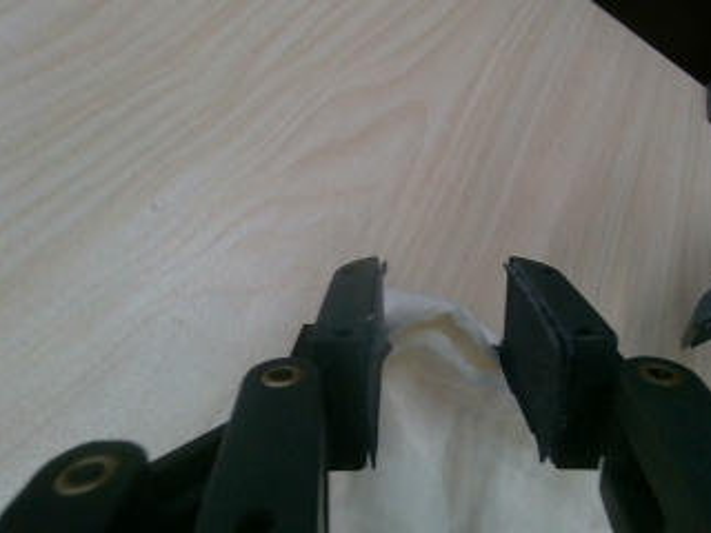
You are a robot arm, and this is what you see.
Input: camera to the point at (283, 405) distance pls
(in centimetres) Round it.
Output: About 6 centimetres.
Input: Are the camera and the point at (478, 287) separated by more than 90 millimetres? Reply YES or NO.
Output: YES.
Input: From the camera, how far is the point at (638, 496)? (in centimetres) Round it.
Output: About 6 centimetres.
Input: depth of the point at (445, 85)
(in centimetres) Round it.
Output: About 21 centimetres.
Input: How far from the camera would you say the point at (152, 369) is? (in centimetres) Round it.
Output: About 12 centimetres.
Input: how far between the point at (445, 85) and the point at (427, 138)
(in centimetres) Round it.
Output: About 4 centimetres.
